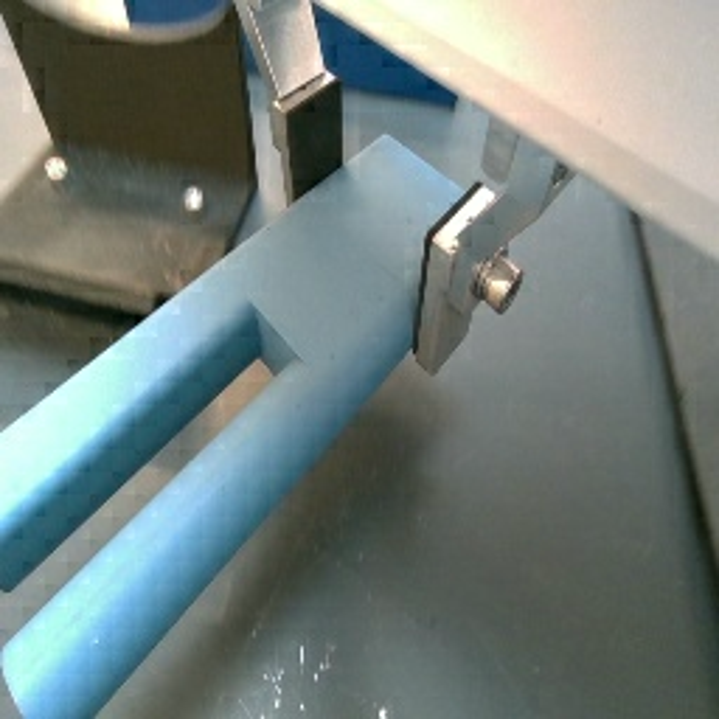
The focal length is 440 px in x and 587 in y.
[request] Estimate the camera's range to the point at column 228, row 147. In cm, please. Tell me briefly.
[reply] Roughly 22.5 centimetres from the viewpoint.
[request] Estimate the camera's range to the point at column 122, row 60. In cm, please. Tell me briefly.
[reply] Roughly 20.8 centimetres from the viewpoint.
[request] Estimate the camera's range to the point at column 315, row 478. In cm, please. Tell me briefly.
[reply] Roughly 16.4 centimetres from the viewpoint.
[request] Estimate the camera's range to the point at column 675, row 501. In cm, please. Tell me briefly.
[reply] Roughly 16.6 centimetres from the viewpoint.
[request] Estimate the camera's range to the point at column 293, row 565. In cm, please. Tell me briefly.
[reply] Roughly 14.9 centimetres from the viewpoint.
[request] Estimate the camera's range to the point at column 630, row 447. In cm, please. Tell me briefly.
[reply] Roughly 17.7 centimetres from the viewpoint.
[request] Give me the depth of the point at column 344, row 613. In cm, please. Tell me briefly.
[reply] About 14.2 centimetres.
